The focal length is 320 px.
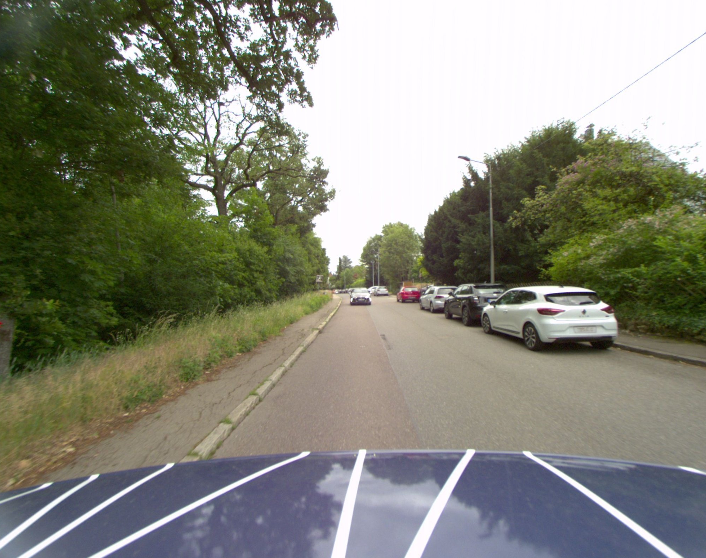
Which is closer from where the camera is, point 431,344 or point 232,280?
point 431,344

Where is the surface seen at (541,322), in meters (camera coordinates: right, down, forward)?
(4.00, 0.93, 6.61)

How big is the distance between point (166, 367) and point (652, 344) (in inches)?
391

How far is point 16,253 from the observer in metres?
5.69

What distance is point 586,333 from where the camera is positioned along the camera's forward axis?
249 inches

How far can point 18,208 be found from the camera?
18.7 feet

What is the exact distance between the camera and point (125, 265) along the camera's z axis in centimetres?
861

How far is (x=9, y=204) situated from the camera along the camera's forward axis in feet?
19.8

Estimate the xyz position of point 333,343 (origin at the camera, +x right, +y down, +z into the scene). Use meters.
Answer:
(-0.54, 1.93, 9.53)

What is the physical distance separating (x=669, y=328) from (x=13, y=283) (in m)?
13.0

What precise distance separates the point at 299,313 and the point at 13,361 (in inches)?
406

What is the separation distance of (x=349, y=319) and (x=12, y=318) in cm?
1195

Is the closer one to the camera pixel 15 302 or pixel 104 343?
pixel 15 302

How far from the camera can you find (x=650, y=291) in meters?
7.58

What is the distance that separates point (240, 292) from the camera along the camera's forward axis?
53.2 ft

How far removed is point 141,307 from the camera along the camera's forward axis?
11026mm

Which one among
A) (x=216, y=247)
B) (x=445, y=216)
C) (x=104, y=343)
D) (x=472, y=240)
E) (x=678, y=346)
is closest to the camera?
(x=678, y=346)

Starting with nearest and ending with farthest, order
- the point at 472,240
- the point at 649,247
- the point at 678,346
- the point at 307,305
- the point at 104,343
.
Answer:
the point at 678,346, the point at 649,247, the point at 104,343, the point at 472,240, the point at 307,305

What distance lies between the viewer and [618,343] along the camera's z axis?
633 centimetres

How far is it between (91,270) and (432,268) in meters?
21.0

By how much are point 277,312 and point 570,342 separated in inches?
375

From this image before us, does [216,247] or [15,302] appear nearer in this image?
[15,302]

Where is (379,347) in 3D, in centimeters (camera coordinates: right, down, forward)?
(73, 184, 847)
